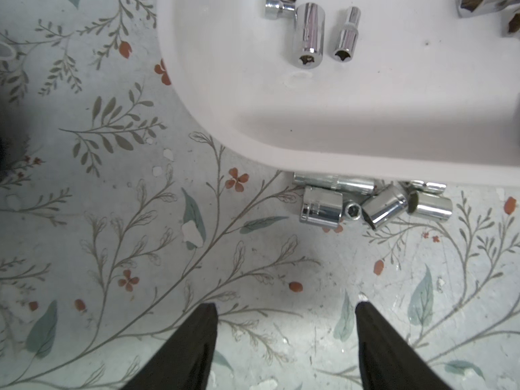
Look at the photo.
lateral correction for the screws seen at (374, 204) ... right
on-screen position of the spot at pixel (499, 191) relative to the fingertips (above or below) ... above
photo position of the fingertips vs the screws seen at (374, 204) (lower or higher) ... lower
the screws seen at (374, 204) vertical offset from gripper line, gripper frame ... 20 millimeters up
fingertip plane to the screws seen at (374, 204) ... 50 millimeters
